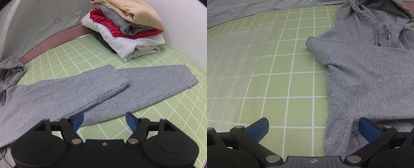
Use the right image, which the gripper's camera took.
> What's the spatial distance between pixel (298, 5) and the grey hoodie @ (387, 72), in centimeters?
34 cm.
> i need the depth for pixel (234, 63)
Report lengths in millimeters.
272 mm.
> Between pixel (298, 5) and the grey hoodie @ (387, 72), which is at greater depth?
Pixel (298, 5).
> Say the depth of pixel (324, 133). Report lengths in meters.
0.17 m.
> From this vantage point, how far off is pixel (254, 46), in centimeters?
30 cm.
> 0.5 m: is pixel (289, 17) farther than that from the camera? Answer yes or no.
No.
